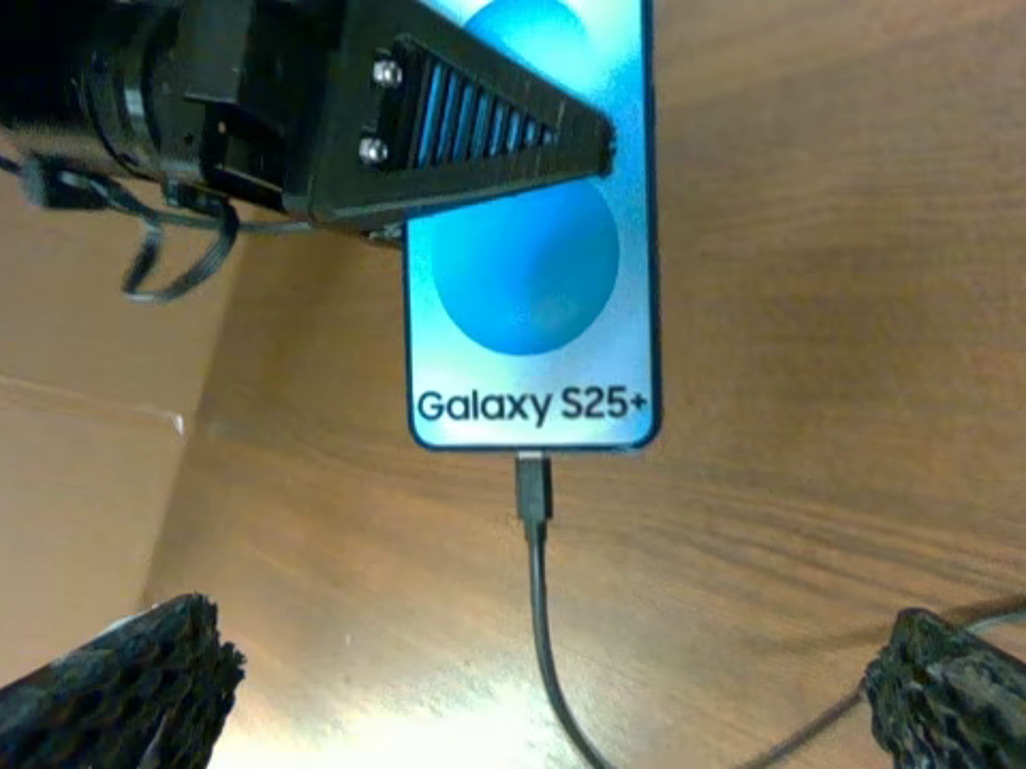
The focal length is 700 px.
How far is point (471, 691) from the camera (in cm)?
43.0
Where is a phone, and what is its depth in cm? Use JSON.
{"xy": [533, 274], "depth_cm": 19.6}
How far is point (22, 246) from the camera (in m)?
0.747
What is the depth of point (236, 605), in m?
0.672
